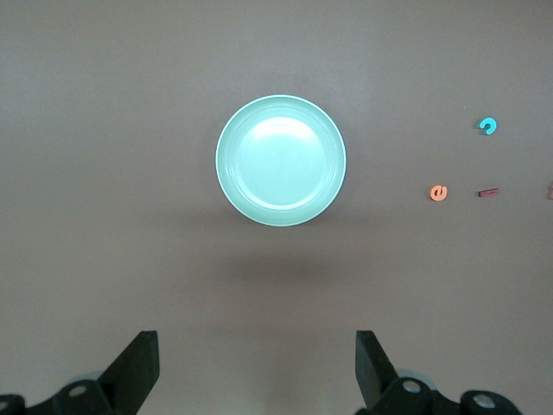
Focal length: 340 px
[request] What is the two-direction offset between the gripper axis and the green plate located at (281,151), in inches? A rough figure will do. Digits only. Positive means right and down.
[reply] 1, -5
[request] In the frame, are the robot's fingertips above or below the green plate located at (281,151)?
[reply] below
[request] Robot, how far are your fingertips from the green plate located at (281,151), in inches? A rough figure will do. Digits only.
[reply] 15
